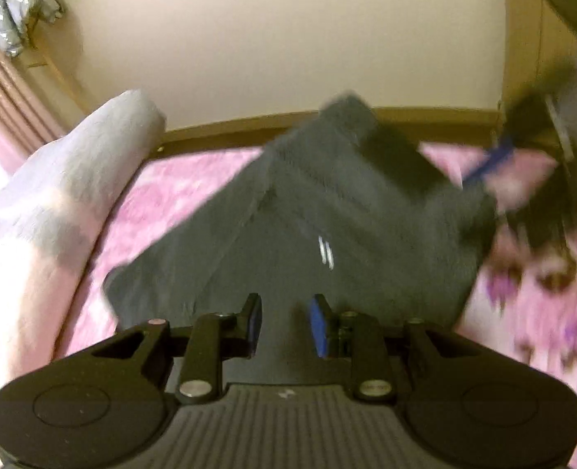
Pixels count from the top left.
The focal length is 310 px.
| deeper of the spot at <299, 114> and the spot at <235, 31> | The spot at <299, 114>. |
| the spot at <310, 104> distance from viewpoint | 53.6 inches. |
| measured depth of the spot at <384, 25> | 36.8 inches. |
